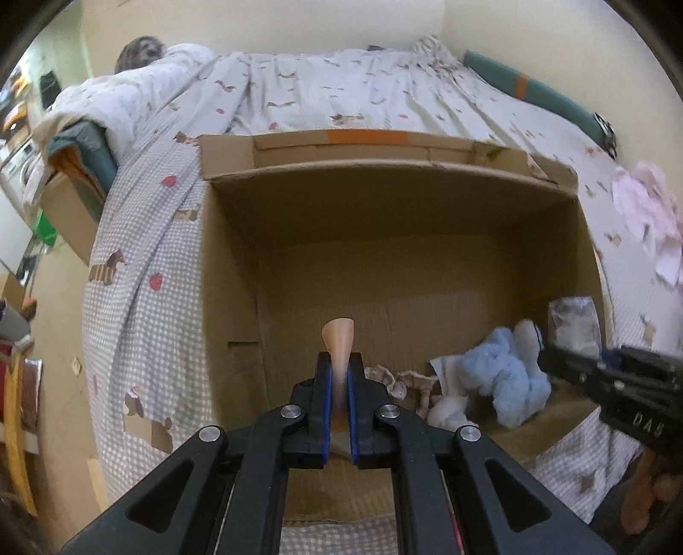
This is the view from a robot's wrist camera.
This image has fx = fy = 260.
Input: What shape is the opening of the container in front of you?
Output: Roughly rectangular
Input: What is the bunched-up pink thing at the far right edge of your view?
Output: Crumpled pale pink fabric
Input: Distance of the light blue plush @ [504, 375] from camera < 20 inches? True or false?
Output: True.
Input: distance camera the point at [461, 305]
[inches]
Output: 8.8 inches.
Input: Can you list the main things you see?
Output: Cardboard box, soft light blue item, clear plastic item, patterned bedding, pink fabric, gripper, another black device, part of a hand
Input: please estimate depth for the point @ [401, 379]
[inches]
Output: 7.9 inches.
Input: What is the depth value of the open cardboard box @ [383, 170]? [inches]
Output: 5.1 inches.
